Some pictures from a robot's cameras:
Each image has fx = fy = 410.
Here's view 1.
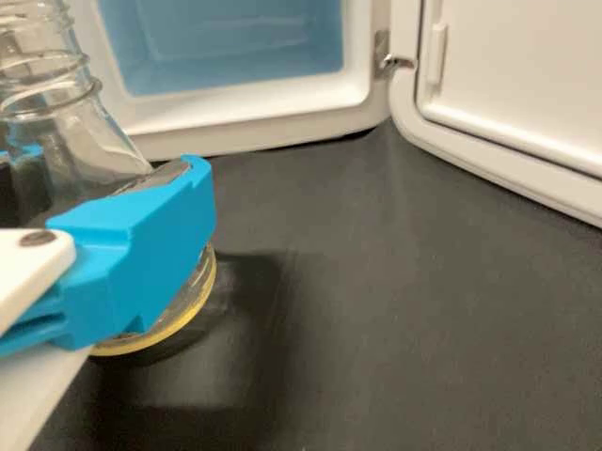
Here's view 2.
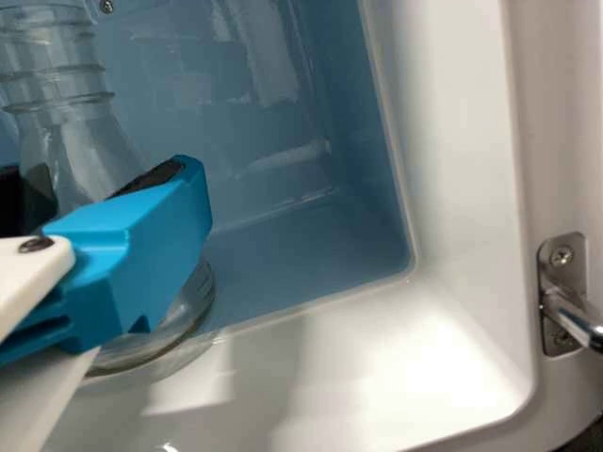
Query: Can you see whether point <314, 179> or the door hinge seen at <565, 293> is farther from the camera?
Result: Point <314, 179> lies farther out.
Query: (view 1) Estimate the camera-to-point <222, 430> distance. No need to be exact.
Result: Maybe 15cm.
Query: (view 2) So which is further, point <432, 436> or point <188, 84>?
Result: Looks like point <188, 84>.
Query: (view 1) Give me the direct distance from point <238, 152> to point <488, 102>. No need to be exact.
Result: Roughly 18cm in a straight line.
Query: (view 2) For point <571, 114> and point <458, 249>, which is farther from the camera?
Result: Point <458, 249> is farther.
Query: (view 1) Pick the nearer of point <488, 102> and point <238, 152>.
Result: Point <488, 102>.
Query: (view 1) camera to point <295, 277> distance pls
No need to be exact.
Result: I'd say 21cm.
